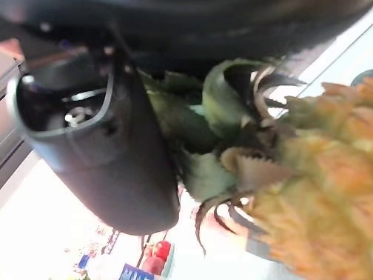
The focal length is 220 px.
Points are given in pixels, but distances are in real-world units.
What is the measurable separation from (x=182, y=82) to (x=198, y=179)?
1.47 inches

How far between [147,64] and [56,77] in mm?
26

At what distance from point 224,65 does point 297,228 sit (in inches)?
2.20

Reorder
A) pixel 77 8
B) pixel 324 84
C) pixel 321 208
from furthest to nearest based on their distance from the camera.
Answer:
pixel 324 84 > pixel 321 208 > pixel 77 8

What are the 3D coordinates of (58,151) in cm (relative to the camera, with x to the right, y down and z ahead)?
(-3.2, 0.3, 5.4)

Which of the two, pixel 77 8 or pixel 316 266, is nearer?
pixel 77 8

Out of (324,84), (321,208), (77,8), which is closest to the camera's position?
(77,8)

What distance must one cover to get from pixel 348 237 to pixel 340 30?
0.055m

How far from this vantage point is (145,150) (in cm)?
6.4

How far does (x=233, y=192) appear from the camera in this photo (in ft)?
0.285

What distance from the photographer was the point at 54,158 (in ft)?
0.182

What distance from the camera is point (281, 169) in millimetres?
72

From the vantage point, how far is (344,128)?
7.1cm

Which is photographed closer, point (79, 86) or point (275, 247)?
point (79, 86)

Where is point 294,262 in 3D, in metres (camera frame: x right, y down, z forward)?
(0.036, 0.041, 0.076)

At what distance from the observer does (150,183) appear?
0.242ft

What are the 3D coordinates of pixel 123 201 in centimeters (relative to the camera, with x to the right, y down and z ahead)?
(-2.2, 2.1, 7.5)

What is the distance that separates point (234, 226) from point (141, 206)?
74 mm

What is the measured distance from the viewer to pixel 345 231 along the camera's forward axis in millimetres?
63

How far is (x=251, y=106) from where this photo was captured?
0.082 meters

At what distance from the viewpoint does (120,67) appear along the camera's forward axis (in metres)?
0.053

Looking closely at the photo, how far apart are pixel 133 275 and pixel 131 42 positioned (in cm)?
51.2

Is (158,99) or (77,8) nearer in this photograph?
(77,8)
